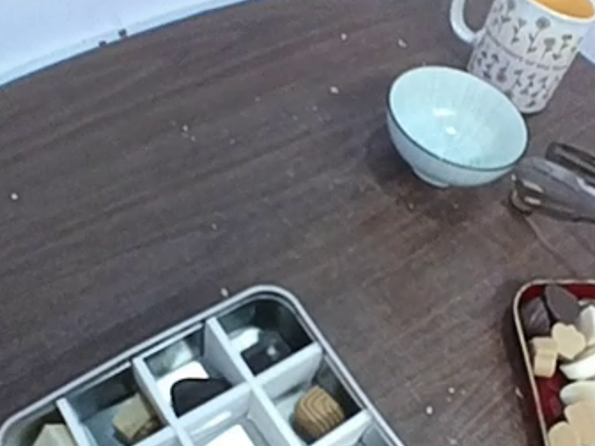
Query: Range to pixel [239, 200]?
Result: Approx. 0.432 metres
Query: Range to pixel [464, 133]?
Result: Approx. 0.475 metres
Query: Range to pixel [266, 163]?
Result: Approx. 0.457 metres
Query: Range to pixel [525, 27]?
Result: Approx. 0.466 metres
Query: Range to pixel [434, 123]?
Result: Approx. 0.473 metres
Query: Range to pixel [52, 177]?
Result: Approx. 0.427 metres
